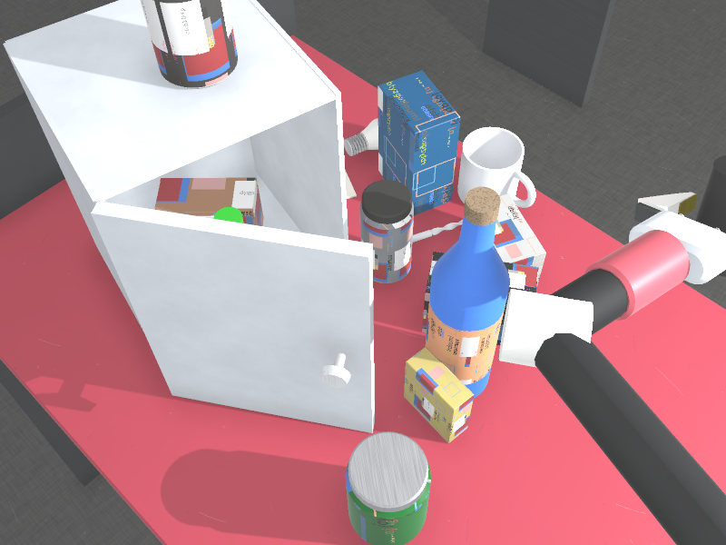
What is the distance between the camera and the box at (417, 139)?
Approximately 0.95 meters.

Is the jar at (387, 228) more in the foreground than the mug at (494, 155)?
Yes

how about point (366, 336), is it farther than 1.3 meters from the camera
No

What's the camera depth reading for point (540, 176)?
The camera is 2.09 meters from point (540, 176).

How far is the box at (417, 139) away from the mug at (494, 155)?
~0.17 meters

